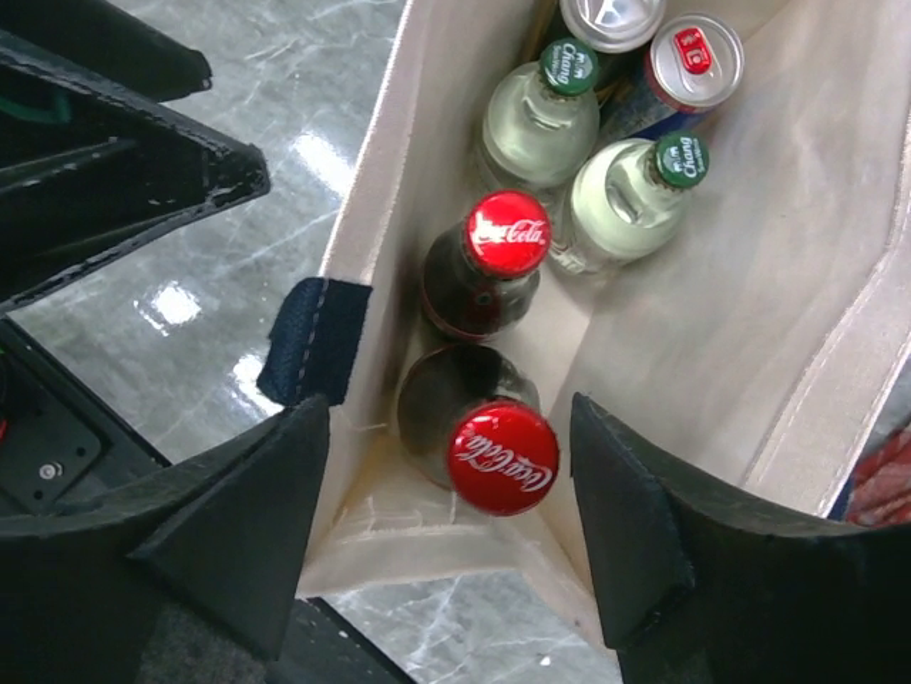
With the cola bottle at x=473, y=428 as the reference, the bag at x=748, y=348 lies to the right in the picture.
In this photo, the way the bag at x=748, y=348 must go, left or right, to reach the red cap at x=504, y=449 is left.
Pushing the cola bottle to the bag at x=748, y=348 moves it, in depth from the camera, farther
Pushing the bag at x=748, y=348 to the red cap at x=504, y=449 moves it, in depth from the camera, closer
